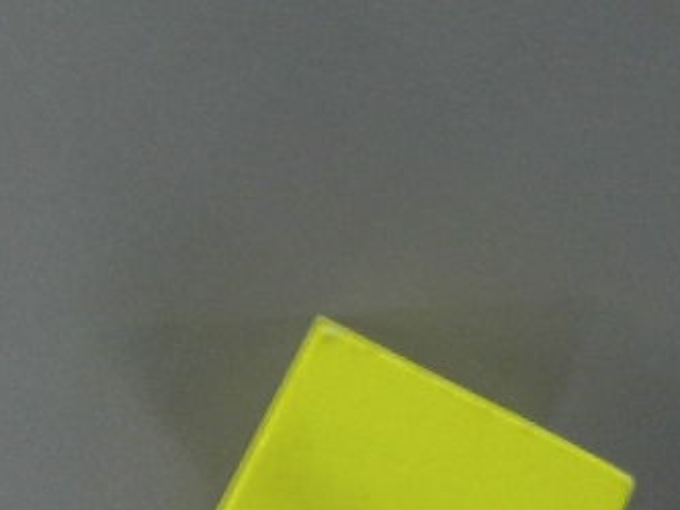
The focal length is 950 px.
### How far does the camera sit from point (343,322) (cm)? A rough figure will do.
18 cm

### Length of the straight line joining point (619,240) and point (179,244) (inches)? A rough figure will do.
3 in

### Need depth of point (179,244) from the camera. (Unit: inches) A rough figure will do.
7 in

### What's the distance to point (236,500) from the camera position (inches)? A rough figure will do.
5 in

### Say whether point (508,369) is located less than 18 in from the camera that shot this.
yep

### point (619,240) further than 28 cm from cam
nope

